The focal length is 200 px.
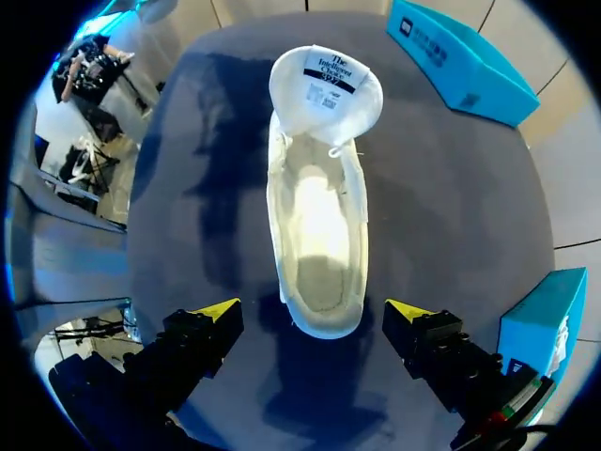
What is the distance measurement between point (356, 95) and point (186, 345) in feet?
0.52

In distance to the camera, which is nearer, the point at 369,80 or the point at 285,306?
the point at 369,80

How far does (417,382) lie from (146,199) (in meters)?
0.53

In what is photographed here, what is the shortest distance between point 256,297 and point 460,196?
0.32 meters

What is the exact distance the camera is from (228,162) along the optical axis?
0.25 metres

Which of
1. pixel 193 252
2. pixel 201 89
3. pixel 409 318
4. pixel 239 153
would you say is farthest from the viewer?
pixel 201 89

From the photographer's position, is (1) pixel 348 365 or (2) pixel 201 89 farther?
(2) pixel 201 89

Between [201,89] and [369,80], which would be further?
[201,89]

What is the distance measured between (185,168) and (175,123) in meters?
0.13

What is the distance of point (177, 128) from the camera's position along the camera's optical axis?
271mm

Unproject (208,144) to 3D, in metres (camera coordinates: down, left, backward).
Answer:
(-0.138, 0.168, -0.260)

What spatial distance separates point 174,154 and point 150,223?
0.404 ft

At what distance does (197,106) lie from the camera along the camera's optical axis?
278 millimetres

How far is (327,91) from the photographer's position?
113 millimetres

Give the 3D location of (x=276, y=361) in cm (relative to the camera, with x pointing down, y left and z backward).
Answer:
(16.6, 4.8, -21.1)

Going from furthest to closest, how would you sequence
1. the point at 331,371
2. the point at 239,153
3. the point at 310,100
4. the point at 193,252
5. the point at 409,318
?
the point at 239,153 → the point at 193,252 → the point at 331,371 → the point at 310,100 → the point at 409,318

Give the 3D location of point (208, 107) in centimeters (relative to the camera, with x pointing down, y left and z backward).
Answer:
(-22.8, 19.4, -27.5)

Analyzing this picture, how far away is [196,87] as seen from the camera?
29.0cm

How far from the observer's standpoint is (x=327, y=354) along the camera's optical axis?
21.2 cm

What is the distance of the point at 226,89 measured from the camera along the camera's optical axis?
28.2 cm

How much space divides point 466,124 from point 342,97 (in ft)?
1.12

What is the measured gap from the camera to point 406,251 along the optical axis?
229mm

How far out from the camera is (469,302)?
8.45 inches
